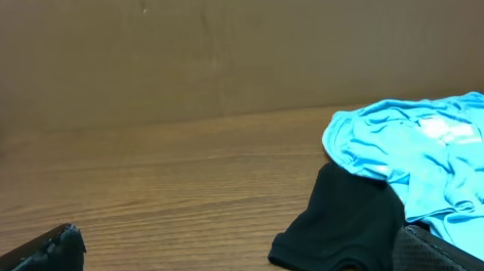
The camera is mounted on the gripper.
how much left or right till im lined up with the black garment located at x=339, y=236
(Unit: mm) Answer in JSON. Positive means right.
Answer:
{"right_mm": 100}
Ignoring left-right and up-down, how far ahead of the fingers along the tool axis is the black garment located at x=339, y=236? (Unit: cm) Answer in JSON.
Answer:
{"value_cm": 18.2}
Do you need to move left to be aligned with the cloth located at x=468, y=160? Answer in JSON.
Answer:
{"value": false}
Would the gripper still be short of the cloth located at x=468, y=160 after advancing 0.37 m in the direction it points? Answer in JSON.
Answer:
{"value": false}
